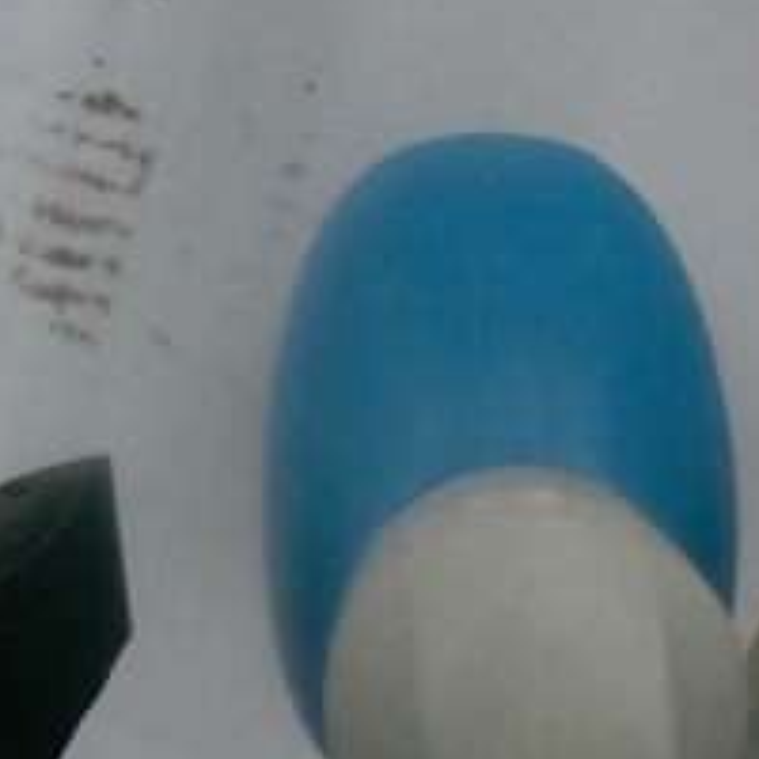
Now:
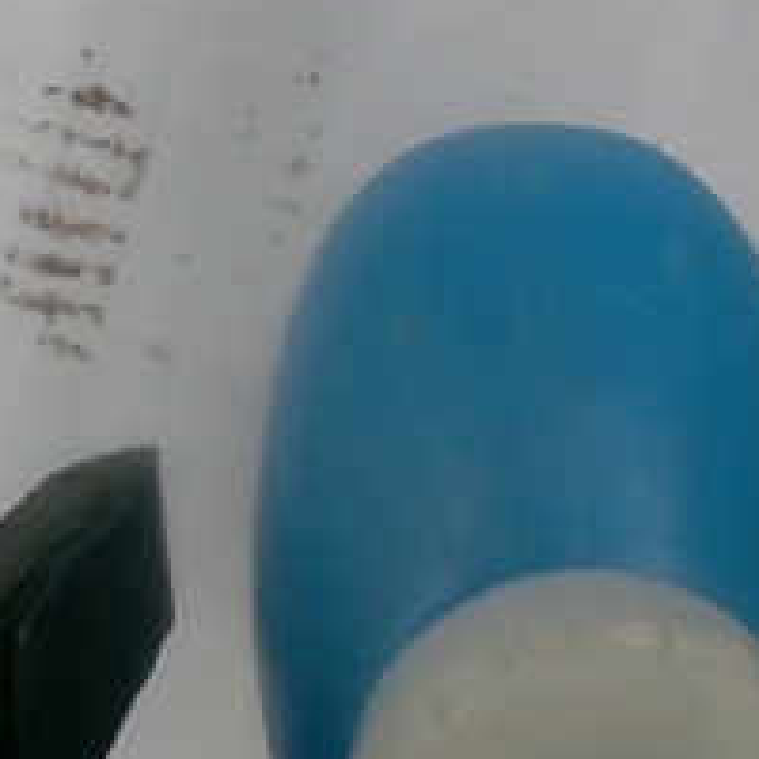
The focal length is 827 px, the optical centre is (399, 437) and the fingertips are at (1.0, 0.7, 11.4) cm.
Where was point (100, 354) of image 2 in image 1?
[106, 340]
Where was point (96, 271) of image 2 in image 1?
[104, 263]
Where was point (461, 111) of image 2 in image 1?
[441, 121]
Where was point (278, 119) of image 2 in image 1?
[275, 125]
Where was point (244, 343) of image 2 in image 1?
[241, 331]
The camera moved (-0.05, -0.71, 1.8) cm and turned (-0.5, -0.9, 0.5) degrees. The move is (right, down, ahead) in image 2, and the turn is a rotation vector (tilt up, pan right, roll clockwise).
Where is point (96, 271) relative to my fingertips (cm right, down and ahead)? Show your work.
In image 1: (104, 263)
Lens distortion: small
With the camera's turn undone = (104, 263) rotated by (0.5, 0.9, -0.5) degrees = (117, 259)
Disparity in x = 117 - 96 = 21 px
Pixels from centre = 117 - 399 = -282 px
Depth = (focal length * move right - pixels from centre * move ahead) / disparity = (827 * (-0.05) - (-282) * 1.8) / 21 = (-41.35 - (-507.6)) / 21 = 466.25 / 21 = 22.2 cm
Right of the camera = (x - centre x) * depth / focal length = (96 - 399) * 22.2 / 827 = -8.1 cm
Down from the camera = (y - centre y) * depth / focal length = (271 - 437) * 22.2 / 827 = -4.5 cm
Offset = (right, down, depth) - fingertips = (-8.1, -4.5, 22.2) - (1.0, 0.7, 11.4) = (-9.1, -5.2, 10.8) cm
Between the fingers? no
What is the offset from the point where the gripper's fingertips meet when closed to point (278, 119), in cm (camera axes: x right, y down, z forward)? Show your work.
In image 1: (275, 125)
Lens distortion: small
With the camera's turn undone = (275, 125) rotated by (0.5, 0.9, -0.5) degrees = (285, 118)
Disparity in x = 285 - 278 = 7 px, too small to triangulate
Depth by eye ≈ 21.3 cm
Right of the camera = (x - centre x) * depth / focal length = (278 - 399) * 21.3 / 827 = -3.1 cm
Down from the camera = (y - centre y) * depth / focal length = (119 - 437) * 21.3 / 827 = -8.2 cm
Offset = (right, down, depth) - fingertips = (-3.1, -8.2, 21.3) - (1.0, 0.7, 11.4) = (-4.1, -8.9, 9.9) cm
Between the fingers? no
